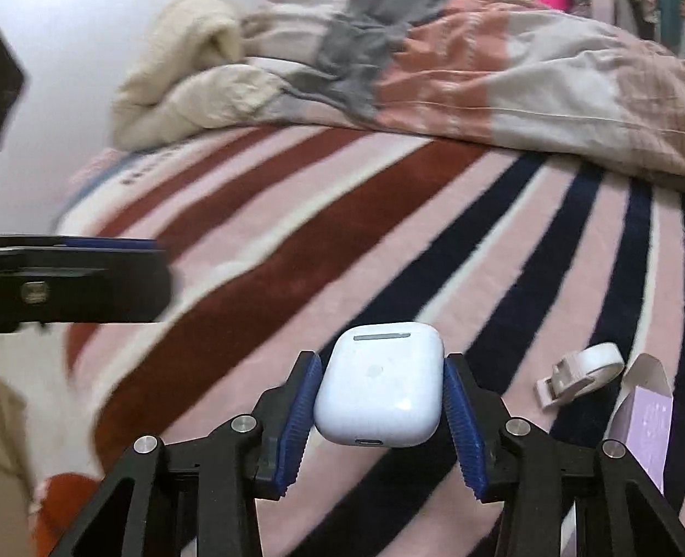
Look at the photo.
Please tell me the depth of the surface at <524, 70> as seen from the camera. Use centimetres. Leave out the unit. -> 29.2
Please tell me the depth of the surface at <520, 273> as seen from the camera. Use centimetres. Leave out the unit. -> 21.6
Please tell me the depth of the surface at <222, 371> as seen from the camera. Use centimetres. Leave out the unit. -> 20.3
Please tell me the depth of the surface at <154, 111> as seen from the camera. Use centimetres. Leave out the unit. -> 53.0
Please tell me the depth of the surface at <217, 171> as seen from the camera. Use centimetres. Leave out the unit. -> 41.3
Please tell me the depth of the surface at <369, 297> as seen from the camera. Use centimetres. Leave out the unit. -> 22.6
